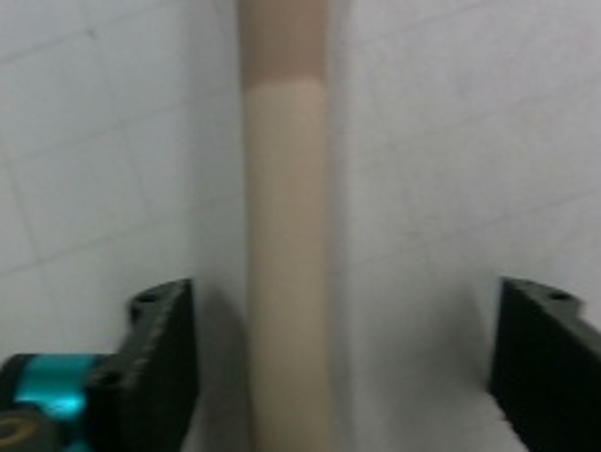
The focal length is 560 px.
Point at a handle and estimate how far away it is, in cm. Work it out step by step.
Location: (290, 311)
Edges: (249, 300), (329, 298)
Apparent size = sqrt((329 - 249)^2 + (300 - 298)^2) = 80 px
Actual size ≈ 1.3 cm
Distance from the camera = focal length * actual size / apparent size = 560 * 1.3 / 80 = 9.1 cm
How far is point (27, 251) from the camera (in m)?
0.110
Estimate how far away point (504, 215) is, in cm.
10.6
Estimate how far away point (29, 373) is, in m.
0.074
